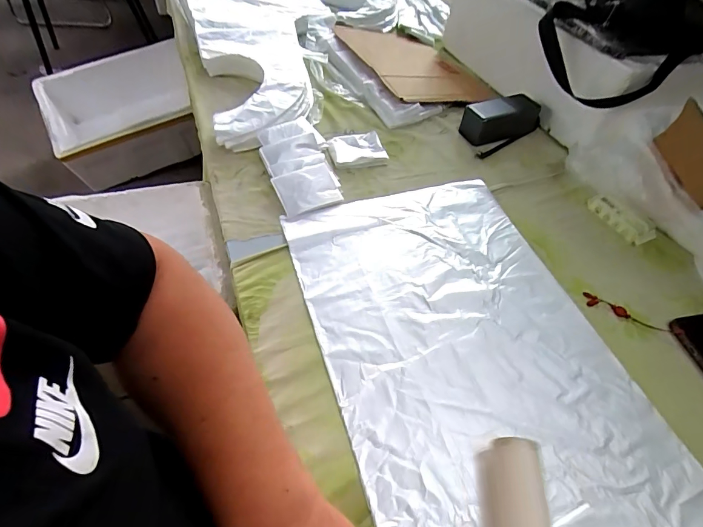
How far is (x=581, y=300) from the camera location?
1.553 ft

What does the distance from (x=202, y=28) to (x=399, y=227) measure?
62.9 centimetres

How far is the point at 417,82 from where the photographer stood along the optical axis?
757mm

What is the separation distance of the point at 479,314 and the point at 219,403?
30.2 cm

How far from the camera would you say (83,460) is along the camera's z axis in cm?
17.7

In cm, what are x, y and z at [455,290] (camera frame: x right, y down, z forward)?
(12.6, 3.3, 46.9)

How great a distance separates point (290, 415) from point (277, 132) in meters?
0.438

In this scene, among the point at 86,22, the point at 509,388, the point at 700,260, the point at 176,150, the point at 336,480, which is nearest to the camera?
the point at 336,480

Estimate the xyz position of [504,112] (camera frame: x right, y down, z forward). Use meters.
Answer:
(0.255, -0.251, 0.644)

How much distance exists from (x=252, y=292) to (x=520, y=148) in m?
0.510

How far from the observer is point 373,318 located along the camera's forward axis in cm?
43.9

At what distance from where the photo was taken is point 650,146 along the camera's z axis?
0.580 m

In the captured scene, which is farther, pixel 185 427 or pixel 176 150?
pixel 176 150

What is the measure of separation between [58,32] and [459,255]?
2427 mm

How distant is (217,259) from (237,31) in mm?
540

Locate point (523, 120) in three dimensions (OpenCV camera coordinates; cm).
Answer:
(28.9, -24.1, 65.0)

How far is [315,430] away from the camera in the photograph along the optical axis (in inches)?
14.12

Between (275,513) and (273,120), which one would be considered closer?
(275,513)

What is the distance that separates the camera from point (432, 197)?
57.4 centimetres

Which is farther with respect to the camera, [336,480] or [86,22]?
[86,22]

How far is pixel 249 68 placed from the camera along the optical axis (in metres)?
0.741

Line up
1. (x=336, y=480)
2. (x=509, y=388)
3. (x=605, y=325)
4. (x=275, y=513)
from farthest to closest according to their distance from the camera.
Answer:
(x=605, y=325)
(x=509, y=388)
(x=336, y=480)
(x=275, y=513)

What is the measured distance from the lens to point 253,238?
0.507m
